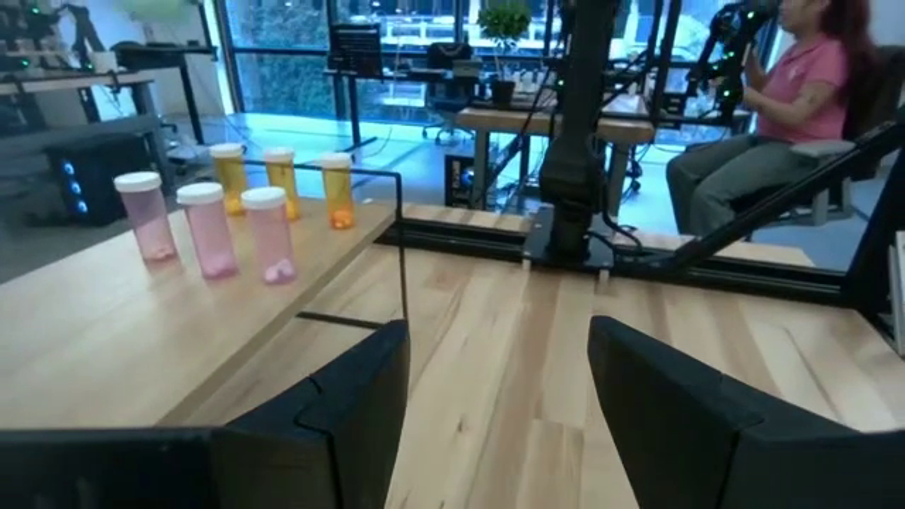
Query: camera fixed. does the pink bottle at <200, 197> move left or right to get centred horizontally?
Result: right
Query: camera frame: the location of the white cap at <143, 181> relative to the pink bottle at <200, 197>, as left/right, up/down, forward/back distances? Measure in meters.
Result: left 0.049 m, then up 0.013 m, then forward 0.017 m
